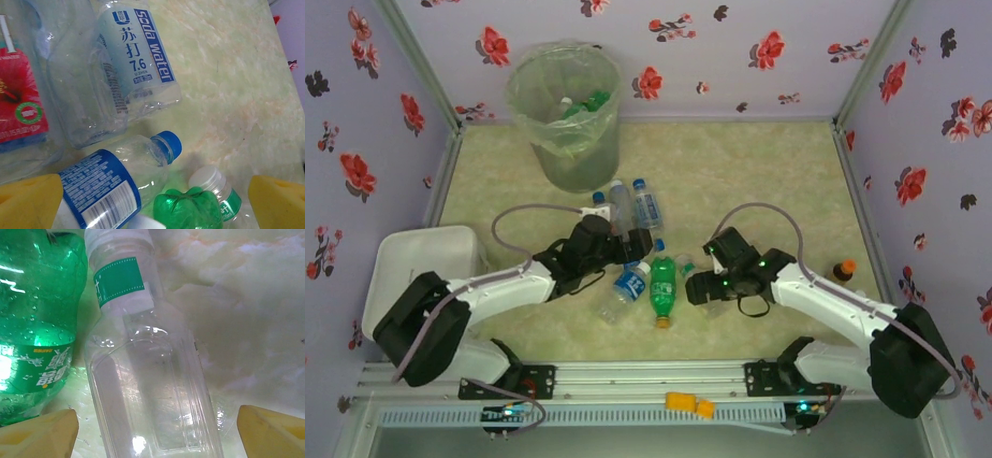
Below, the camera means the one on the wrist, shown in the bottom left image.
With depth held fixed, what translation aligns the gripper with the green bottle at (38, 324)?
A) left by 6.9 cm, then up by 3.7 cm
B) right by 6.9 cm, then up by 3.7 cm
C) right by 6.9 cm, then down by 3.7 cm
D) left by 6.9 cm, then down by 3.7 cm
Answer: A
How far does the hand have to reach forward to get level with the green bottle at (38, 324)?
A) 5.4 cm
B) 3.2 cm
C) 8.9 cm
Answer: B
